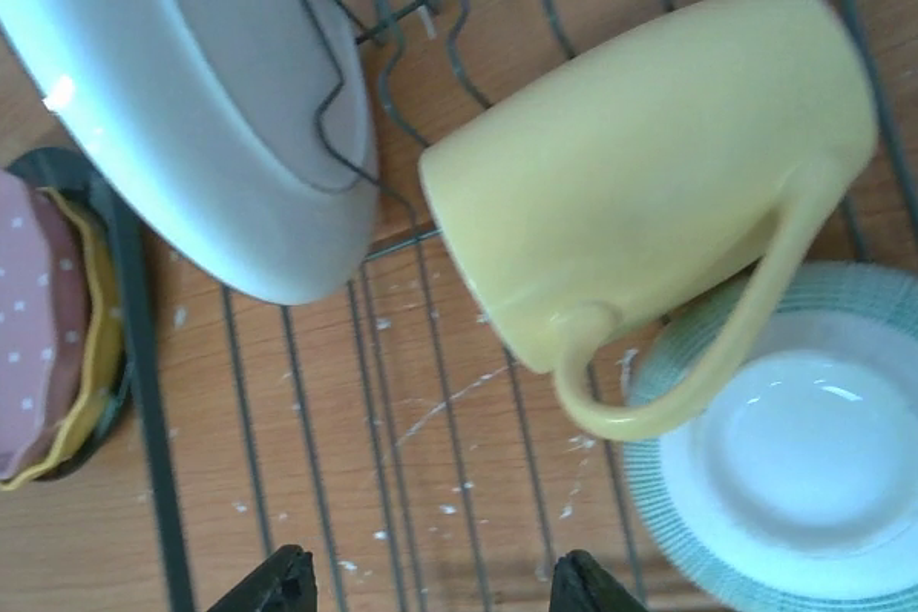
Poking the pale yellow mug so it moves away from the image's vertical centre line: left or right side? Answer: left
With the least rotation, the arm should get the pale yellow mug off the edge of the image. Should the camera yaw right or left? Answer: left
